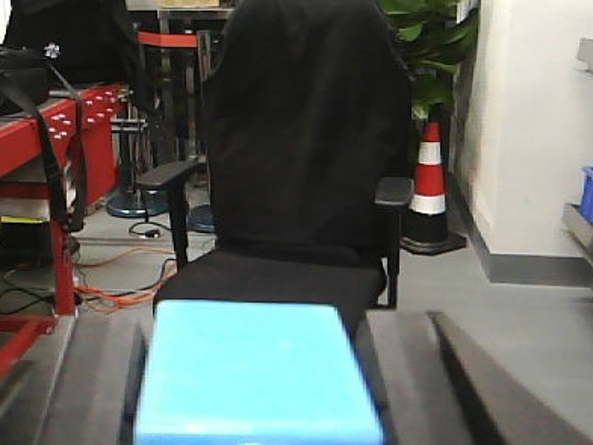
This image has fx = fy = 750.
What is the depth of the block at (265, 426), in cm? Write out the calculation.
Actual span ≈ 2.7 cm
Opposite edges: (133, 426), (383, 426)
Span in the image = 383 - 133 = 250 px
Distance from the camera = focal length · actual span / span in the image = 750 · 2.7 / 250 = 8.1 cm
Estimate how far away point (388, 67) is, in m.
1.852
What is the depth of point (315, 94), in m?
1.896
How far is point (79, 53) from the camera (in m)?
2.298
